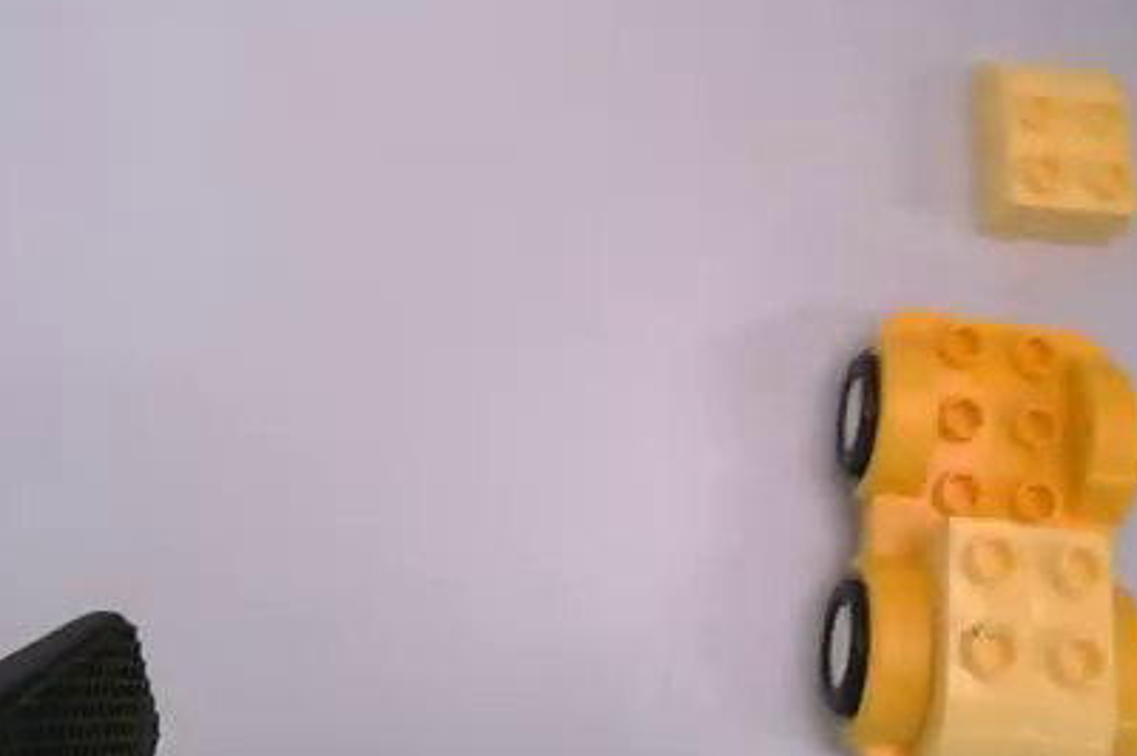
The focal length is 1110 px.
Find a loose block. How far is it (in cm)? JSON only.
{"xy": [1058, 157], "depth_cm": 26.2}
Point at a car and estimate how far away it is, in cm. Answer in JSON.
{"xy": [965, 416], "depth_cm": 22.9}
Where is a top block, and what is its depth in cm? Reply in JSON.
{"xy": [1021, 714], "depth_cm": 19.3}
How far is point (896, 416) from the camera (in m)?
0.222
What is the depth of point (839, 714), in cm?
20.7
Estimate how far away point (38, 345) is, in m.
0.244
